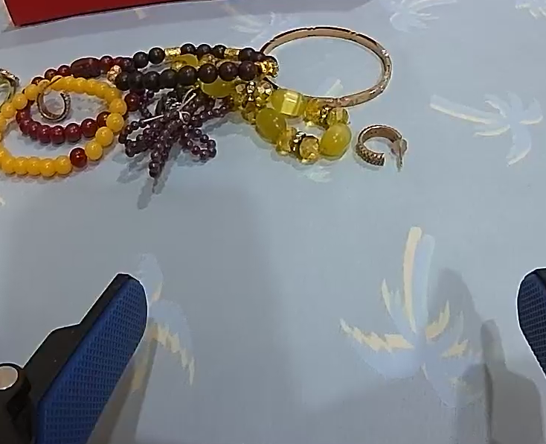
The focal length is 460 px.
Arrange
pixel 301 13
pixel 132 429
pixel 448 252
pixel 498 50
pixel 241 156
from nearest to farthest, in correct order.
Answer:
pixel 132 429 → pixel 448 252 → pixel 241 156 → pixel 498 50 → pixel 301 13

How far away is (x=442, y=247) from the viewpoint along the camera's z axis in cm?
14.5

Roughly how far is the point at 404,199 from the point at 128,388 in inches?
4.38

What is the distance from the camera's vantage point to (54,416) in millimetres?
74

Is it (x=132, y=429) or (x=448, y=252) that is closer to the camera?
(x=132, y=429)

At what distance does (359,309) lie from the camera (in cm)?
13.7

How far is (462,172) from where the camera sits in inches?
6.33

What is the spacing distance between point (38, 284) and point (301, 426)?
0.101m

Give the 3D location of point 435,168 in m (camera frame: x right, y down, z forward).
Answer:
(0.060, -0.019, 0.163)

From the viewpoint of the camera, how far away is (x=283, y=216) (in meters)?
0.158

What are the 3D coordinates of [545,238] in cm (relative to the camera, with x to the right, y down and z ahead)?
(9.4, 0.9, 14.2)

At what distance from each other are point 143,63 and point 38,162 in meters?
0.067

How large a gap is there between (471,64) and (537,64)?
0.037 meters

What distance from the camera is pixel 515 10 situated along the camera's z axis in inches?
8.70

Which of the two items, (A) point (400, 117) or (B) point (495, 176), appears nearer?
(B) point (495, 176)

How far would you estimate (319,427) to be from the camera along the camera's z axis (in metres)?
0.119

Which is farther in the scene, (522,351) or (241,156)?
(241,156)

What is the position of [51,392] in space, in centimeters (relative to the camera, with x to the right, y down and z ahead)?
(-4.1, 3.3, 7.4)

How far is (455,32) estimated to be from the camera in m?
0.210

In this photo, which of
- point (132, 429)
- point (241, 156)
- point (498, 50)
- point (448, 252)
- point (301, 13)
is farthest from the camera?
point (301, 13)

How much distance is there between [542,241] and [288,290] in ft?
0.292

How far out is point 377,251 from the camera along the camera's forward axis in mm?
148

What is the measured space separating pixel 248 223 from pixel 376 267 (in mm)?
45
